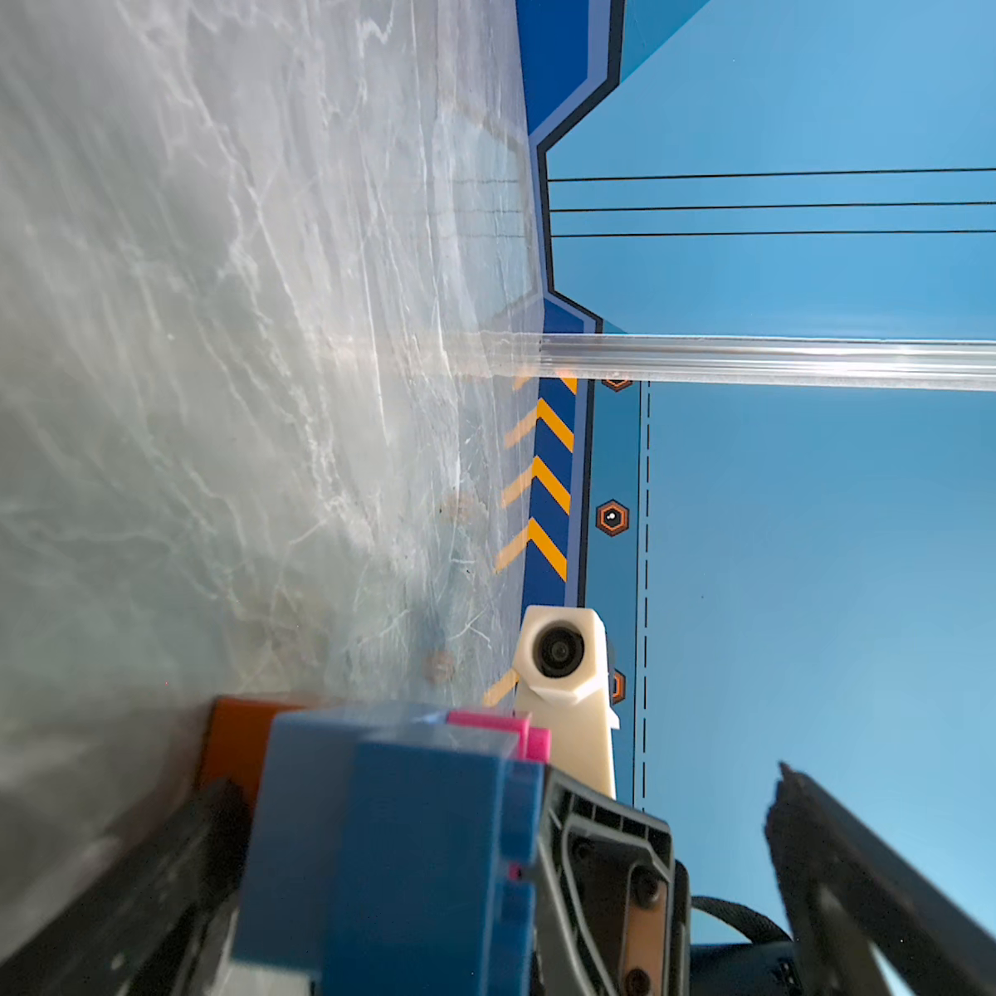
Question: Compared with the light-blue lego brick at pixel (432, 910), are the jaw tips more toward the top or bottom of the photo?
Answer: top

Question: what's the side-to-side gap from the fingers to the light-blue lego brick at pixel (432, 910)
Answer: left: 10 millimeters

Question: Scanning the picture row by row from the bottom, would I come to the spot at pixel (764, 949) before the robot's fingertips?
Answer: yes

